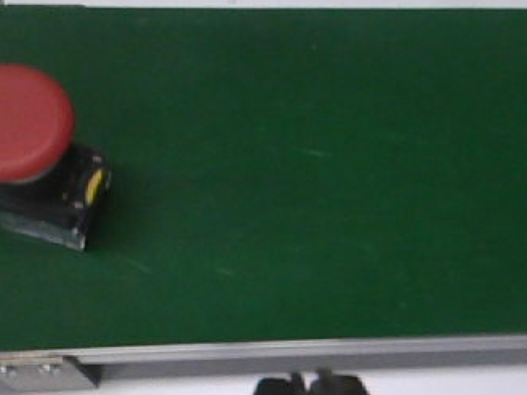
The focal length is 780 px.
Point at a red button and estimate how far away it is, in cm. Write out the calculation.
Position in the image: (8, 115)
Edge pixels: (6, 64), (6, 181)
Span in the image = 181 - 64 = 117 px
Real span ≈ 3.7 cm
Distance from the camera = focal length · real span / span in the image = 780 · 3.7 / 117 = 24.7 cm
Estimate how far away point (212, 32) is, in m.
0.331
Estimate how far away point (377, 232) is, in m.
0.312
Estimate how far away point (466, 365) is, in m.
0.367
